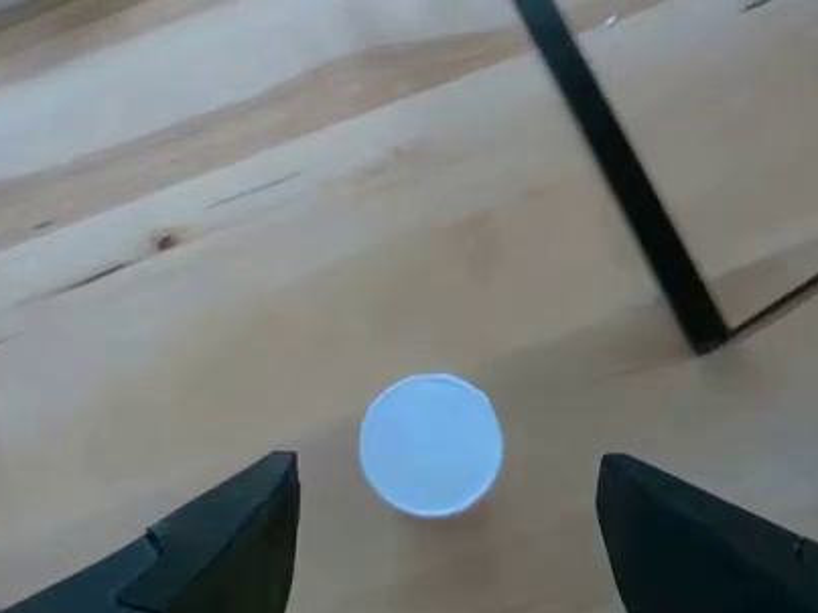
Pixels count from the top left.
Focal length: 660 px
Getting the fingertips onto the white cap requires moving 5 mm left, 3 mm up and 16 mm forward.
